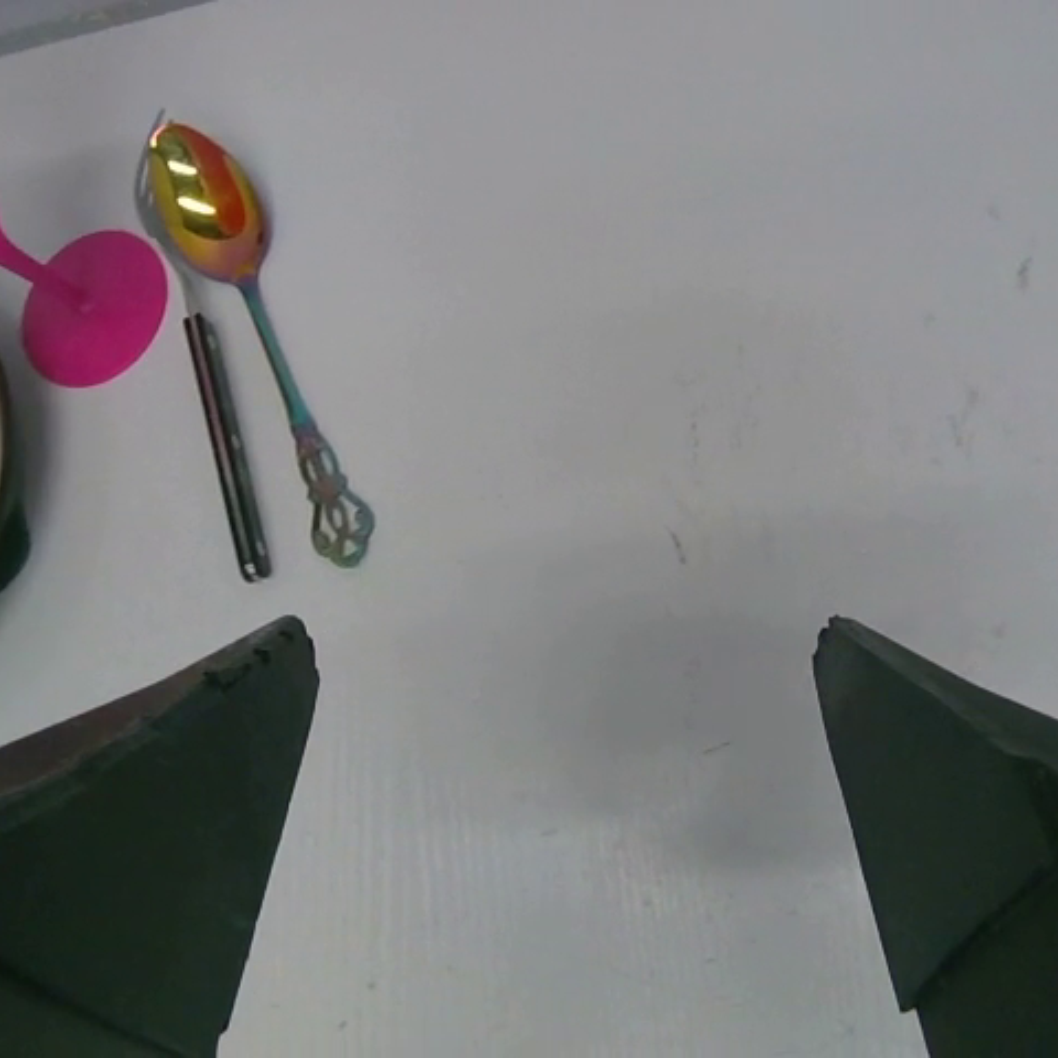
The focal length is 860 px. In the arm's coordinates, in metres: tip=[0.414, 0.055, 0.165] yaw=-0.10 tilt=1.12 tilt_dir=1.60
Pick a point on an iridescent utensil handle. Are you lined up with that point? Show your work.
Iridescent utensil handle: at (342, 519)
Spot straight below the gripper: (678, 682)
Offset right in the picture ≈ -0.125 m
Offset up in the picture ≈ 0.062 m
Picture right, in the arm's axes = (cos(yaw), sin(yaw)) = (cos(-0.10), sin(-0.10)) = (0.995, -0.100)
Picture up, in the arm's axes = (-sin(yaw), cos(yaw)) = (0.100, 0.995)
Move = offset right × picture right + offset up × picture up = -0.125 × (0.995, -0.100) + 0.062 × (0.100, 0.995) = (-0.118, 0.074) m
Target = tip + move = (0.414, 0.055) + (-0.118, 0.074) = (0.296, 0.129) m
Distance to move = √((-0.118)² + 0.074²) = 0.139 m
Lined up (within 0.02 m)? 0.139 ≥ 0.02, so no
